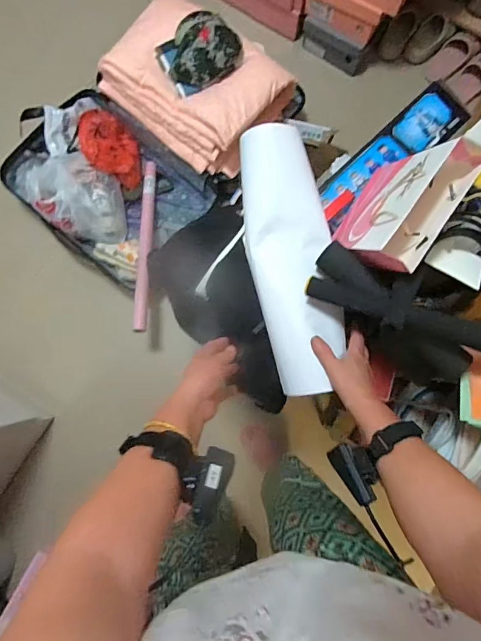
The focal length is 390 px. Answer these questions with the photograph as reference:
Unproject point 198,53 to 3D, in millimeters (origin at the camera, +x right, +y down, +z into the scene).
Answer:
(-110, -699, 1009)

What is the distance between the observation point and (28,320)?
142.7 cm

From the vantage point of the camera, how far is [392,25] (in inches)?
51.82

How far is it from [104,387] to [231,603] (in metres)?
1.282

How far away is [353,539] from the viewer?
574 millimetres

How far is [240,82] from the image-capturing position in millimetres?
1063

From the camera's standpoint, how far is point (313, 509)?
0.694 meters

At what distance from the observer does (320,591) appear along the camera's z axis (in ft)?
1.038

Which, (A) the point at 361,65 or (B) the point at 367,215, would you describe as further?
(A) the point at 361,65

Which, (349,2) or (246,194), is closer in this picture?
(246,194)

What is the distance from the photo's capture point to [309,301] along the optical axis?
1.849ft

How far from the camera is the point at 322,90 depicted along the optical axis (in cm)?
148.4

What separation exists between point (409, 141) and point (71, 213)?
3.063 feet

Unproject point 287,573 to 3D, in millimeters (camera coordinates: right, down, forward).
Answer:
(42, 224, 355)

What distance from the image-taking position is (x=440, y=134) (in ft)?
2.059

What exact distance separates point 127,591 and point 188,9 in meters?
1.412

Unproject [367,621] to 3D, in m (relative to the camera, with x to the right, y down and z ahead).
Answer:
(0.086, 0.204, 0.272)

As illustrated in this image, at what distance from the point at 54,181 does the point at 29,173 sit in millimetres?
95

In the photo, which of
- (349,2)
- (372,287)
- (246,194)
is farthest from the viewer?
(349,2)

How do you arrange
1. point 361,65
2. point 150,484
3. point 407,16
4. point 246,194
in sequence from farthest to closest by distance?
point 361,65
point 407,16
point 246,194
point 150,484

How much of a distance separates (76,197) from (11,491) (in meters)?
0.940

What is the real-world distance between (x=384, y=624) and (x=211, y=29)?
1.259m

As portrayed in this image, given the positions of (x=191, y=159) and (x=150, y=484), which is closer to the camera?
(x=150, y=484)
